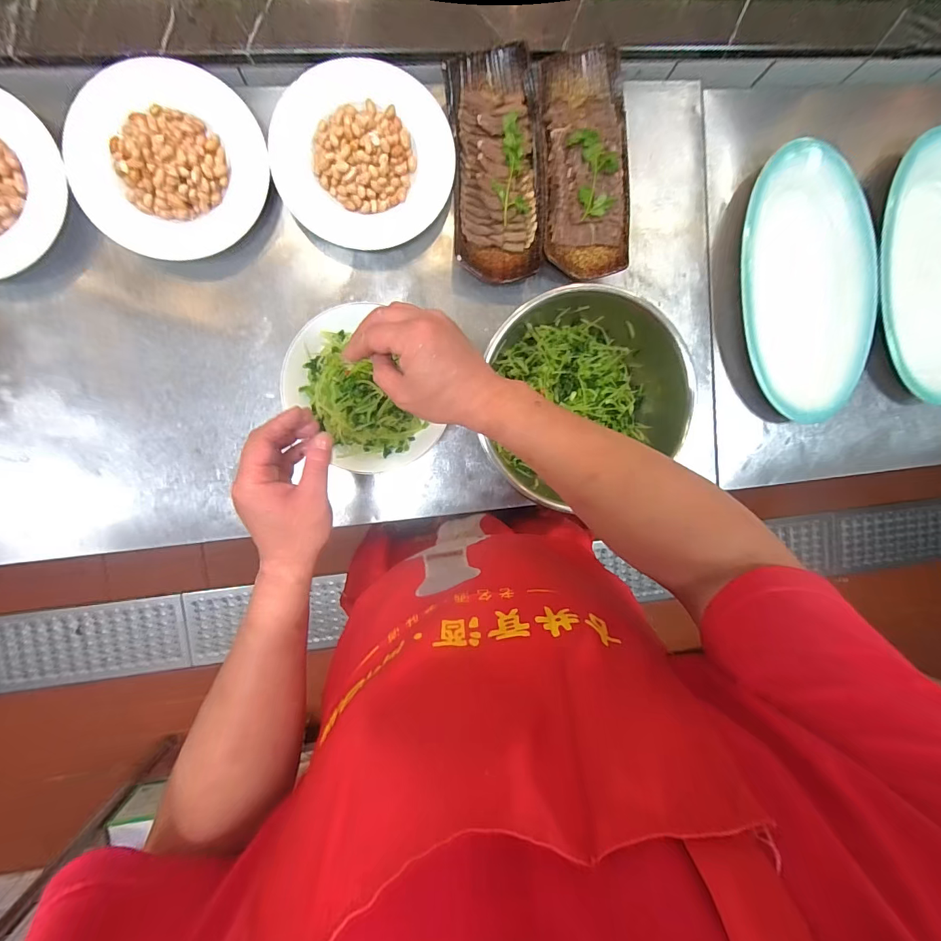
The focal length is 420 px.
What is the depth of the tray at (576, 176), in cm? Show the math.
Endpoints: (577, 52), (589, 280)
Physical size: about 31.9 cm
Apparent size = sqrt((589 - 577)^2 + (280 - 52)^2) = 228 px
Depth = focal length * physical size / apparent size = 420 * 31.9 / 228 = 58.8 cm
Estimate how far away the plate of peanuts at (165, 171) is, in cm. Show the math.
Endpoints: (61, 156), (268, 156)
Physical size: about 25.8 cm
Apparent size = 268 - 61 = 207 px
Depth = focal length * physical size / apparent size = 420 * 25.8 / 207 = 52.3 cm
